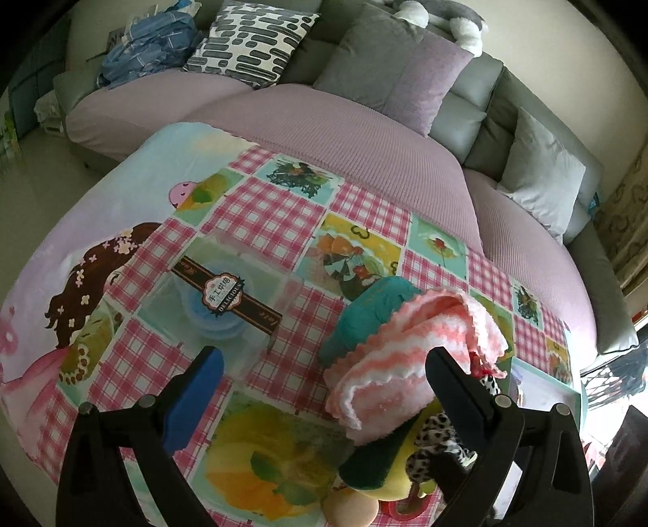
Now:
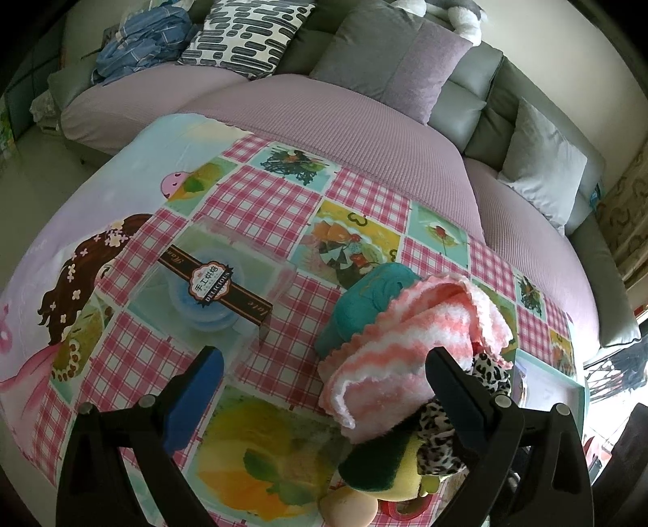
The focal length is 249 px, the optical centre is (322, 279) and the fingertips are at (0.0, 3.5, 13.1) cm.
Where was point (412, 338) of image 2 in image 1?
[411, 345]
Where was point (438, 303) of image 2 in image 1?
[436, 314]
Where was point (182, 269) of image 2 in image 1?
[195, 280]
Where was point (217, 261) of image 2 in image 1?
[229, 272]
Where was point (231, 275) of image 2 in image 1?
[242, 287]
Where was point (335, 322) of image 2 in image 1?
[339, 333]
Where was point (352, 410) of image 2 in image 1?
[358, 413]
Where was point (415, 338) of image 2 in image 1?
[414, 345]
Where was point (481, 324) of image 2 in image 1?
[477, 334]
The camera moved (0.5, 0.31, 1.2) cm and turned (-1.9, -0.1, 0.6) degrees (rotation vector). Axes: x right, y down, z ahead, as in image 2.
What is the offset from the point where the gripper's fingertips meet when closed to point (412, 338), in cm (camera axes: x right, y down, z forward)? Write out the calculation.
Match in image 1: (411, 345)
Lens distortion: small
With the camera's turn undone = (411, 345) rotated by (1.9, 0.1, -0.6) degrees = (411, 335)
Disparity in y = 335 − 338 = -3 px, too small to triangulate
Estimated depth ≈ 11.6 cm
Right of the camera ≈ 4.5 cm
Down from the camera ≈ 2.9 cm
From the fingertips = (right, down, depth) − fingertips = (4.5, 2.9, 11.6) − (0.0, 3.5, 13.1) = (4.5, -0.6, -1.5) cm
Between the fingers? maybe
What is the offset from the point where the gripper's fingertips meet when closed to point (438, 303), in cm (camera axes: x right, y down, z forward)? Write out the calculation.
Match in image 1: (436, 314)
Lens distortion: small
With the camera's turn undone = (436, 314) rotated by (1.9, 0.1, -0.6) degrees = (436, 304)
Disparity in x = 436 − 438 = -2 px, too small to triangulate
Estimated depth ≈ 14.1 cm
Right of the camera ≈ 7.1 cm
Down from the camera ≈ 1.5 cm
From the fingertips = (right, down, depth) − fingertips = (7.1, 1.5, 14.1) − (0.0, 3.5, 13.1) = (7.1, -2.0, 1.0) cm
Between the fingers? no
